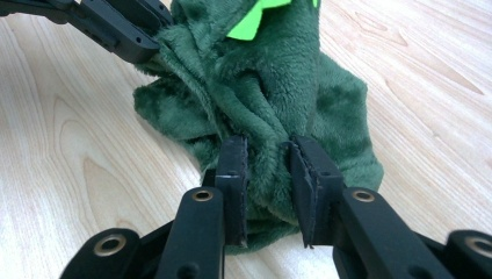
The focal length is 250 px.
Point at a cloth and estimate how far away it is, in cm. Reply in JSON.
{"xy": [259, 87], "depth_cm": 11.2}
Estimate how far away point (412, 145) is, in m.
0.18
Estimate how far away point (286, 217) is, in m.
0.10
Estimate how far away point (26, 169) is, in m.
0.18
